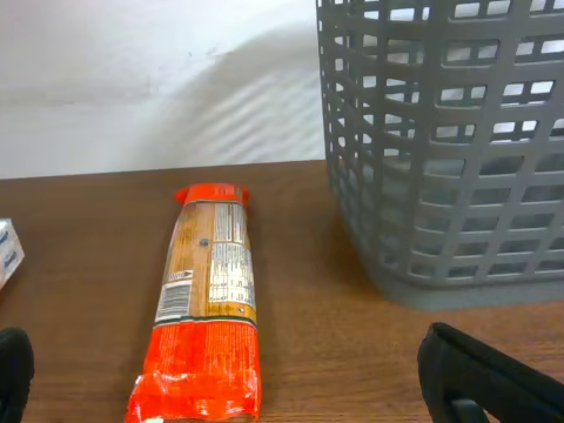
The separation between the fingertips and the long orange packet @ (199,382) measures 6.8 in.
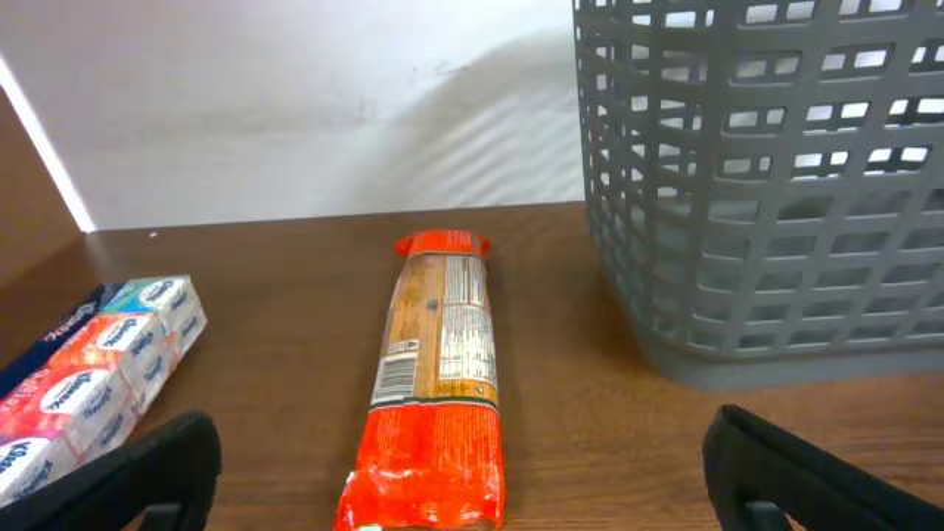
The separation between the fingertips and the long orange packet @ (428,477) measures 6.8 in.
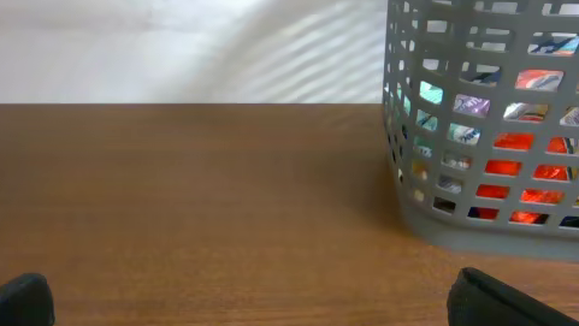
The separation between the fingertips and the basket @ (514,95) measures 9.3 in.
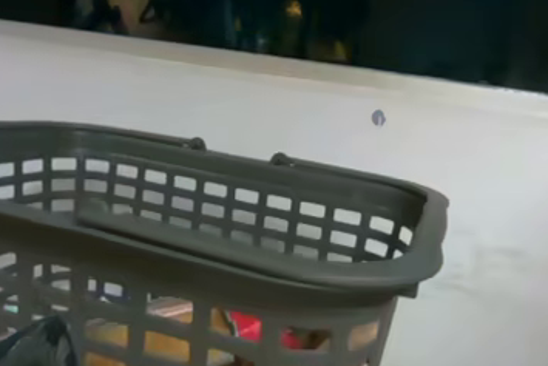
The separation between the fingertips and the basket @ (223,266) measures 5.3 in.
